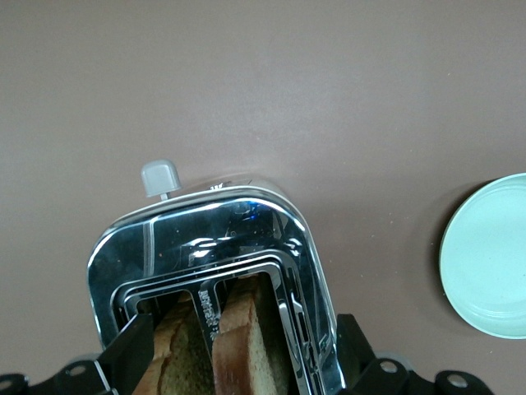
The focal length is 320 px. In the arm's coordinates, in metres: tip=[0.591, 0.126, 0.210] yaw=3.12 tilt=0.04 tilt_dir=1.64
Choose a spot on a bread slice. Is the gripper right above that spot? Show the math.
Bread slice: at (251, 361)
Spot straight below the gripper: (250, 283)
Offset right in the image ~ 0.003 m
Offset up in the image ~ -0.026 m
Image right, in the arm's axes = (cos(yaw), sin(yaw)) = (cos(3.12), sin(3.12)) = (-1.000, 0.022)
Image up, in the arm's axes = (-sin(yaw), cos(yaw)) = (-0.022, -1.000)
Move = offset right * image right + offset up * image up = 0.003 * (-1.000, 0.022) + (-0.026) * (-0.022, -1.000) = (-0.002, 0.026) m
Target = tip + move = (0.591, 0.126) + (-0.002, 0.026) = (0.589, 0.152) m
Length of the move = sqrt((-0.002)**2 + 0.026**2) = 0.026 m
Lined up (within 0.02 m)? 0.026 >= 0.02, so no
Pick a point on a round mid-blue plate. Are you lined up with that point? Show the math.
Round mid-blue plate: at (482, 248)
Spot straight below the gripper: (250, 283)
Offset right in the image ~ 0.275 m
Offset up in the image ~ -0.030 m (as if seen from straight overhead; perspective puts the point's pixel above the landing spot)
Image right, in the arm's axes = (cos(yaw), sin(yaw)) = (cos(3.12), sin(3.12)) = (-1.000, 0.022)
Image up, in the arm's axes = (-sin(yaw), cos(yaw)) = (-0.022, -1.000)
Move = offset right * image right + offset up * image up = 0.275 * (-1.000, 0.022) + (-0.030) * (-0.022, -1.000) = (-0.274, 0.036) m
Target = tip + move = (0.591, 0.126) + (-0.274, 0.036) = (0.317, 0.162) m
Length of the move = sqrt((-0.274)**2 + 0.036**2) = 0.276 m
Lined up (within 0.02 m)? 0.276 >= 0.02, so no
